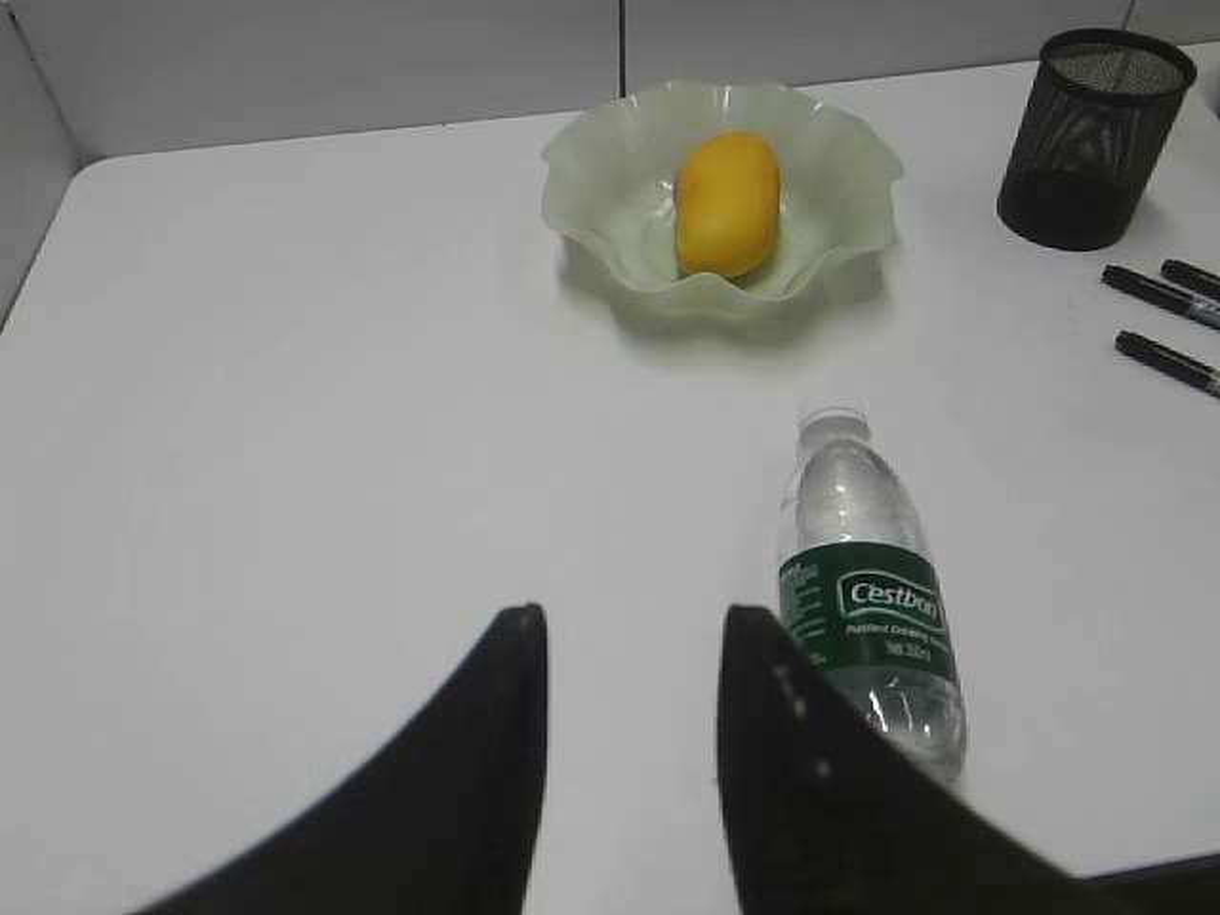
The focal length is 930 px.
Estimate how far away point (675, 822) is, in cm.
34.6
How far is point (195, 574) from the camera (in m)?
0.43
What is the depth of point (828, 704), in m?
0.09
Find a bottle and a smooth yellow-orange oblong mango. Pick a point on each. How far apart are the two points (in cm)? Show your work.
Bottle: pixel (862, 609), depth ~ 34.3 cm
Smooth yellow-orange oblong mango: pixel (731, 176), depth ~ 53.8 cm
Offset in the image plane ~ 21.1 cm
Depth offset = 53.8 - 34.3 = 19.5 cm
Straight-line distance = sqrt(offset in the image plane**2 + depth offset**2) = sqrt(21.1**2 + 19.5**2) = 28.7 cm
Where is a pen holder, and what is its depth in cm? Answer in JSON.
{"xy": [1137, 86], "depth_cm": 54.8}
